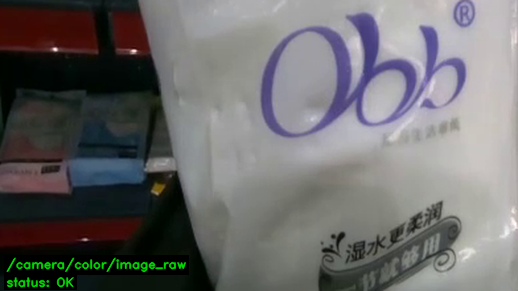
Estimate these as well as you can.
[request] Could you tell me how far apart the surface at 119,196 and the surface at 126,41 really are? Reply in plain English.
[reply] That's roughly 39.2 cm.
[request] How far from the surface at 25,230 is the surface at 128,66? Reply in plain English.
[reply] It's about 32.2 cm.
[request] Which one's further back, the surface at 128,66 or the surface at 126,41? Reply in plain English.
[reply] The surface at 128,66 is the more distant one.
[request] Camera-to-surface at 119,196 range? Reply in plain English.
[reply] Roughly 76.2 cm.
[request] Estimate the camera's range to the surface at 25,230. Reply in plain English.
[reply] Roughly 74.0 cm.
